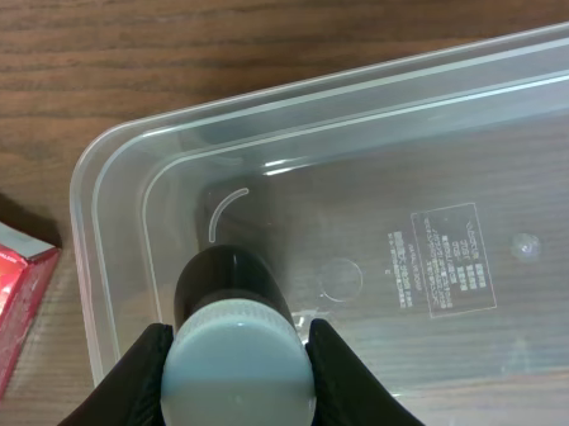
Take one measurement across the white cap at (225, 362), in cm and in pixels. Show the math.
True span ≈ 2.8 cm
Edges: (166, 362), (309, 362)
Apparent span = 309 - 166 = 143 px
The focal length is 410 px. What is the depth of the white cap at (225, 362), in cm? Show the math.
Depth = focal length · true span / apparent span = 410 · 2.8 / 143 = 8.0 cm
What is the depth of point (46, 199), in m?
0.212
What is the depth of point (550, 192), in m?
0.185
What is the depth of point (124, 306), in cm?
19.1
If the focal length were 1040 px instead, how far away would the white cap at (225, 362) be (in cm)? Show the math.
Depth = focal length · true span / apparent span = 1040 · 2.8 / 143 = 20.4 cm
